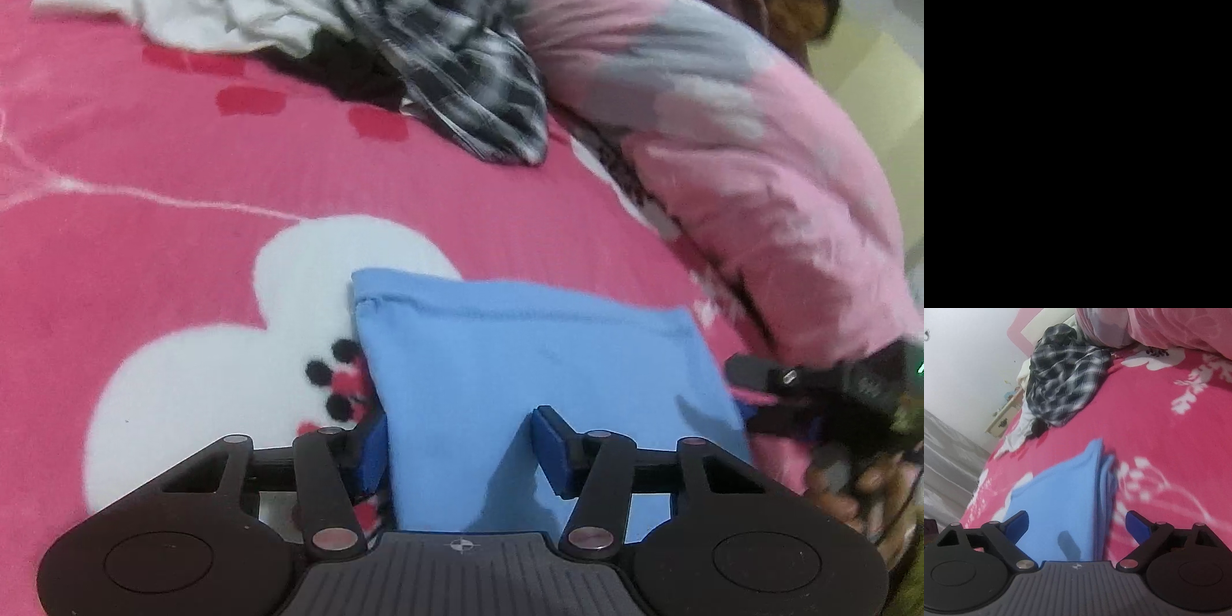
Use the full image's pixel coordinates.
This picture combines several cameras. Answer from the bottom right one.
farther target (the nightstand @ (1005, 414), point (1040, 453))	The nightstand @ (1005, 414).
farther of point (994, 357) and point (1148, 518)	Point (994, 357).
point (1163, 404) to point (1076, 532) depth separation	1.6 inches.
depth difference (point (1035, 474) farther than point (1191, 387))	6.5 inches.
